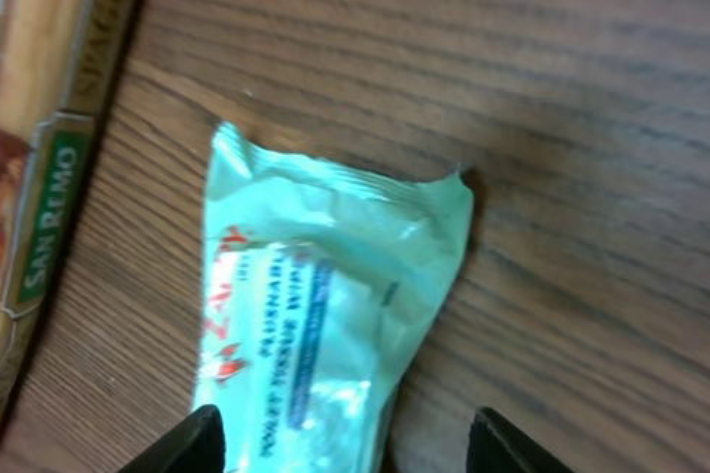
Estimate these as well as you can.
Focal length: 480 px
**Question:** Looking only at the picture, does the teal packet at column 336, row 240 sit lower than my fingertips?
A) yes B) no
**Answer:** B

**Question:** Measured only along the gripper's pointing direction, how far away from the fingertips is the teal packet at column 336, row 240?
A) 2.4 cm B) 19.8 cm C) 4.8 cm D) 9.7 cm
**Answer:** C

